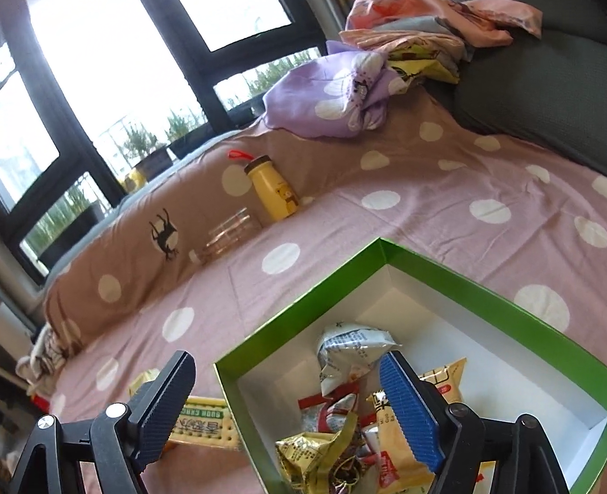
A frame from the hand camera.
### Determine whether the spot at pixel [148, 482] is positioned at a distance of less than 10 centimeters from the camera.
No

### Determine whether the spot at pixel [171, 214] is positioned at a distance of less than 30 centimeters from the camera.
No

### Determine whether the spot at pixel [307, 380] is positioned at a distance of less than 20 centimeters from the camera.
No

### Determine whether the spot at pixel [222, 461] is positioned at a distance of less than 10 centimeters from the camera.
No

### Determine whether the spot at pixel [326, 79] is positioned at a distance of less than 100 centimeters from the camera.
Yes

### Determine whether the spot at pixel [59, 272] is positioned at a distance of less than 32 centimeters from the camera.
No

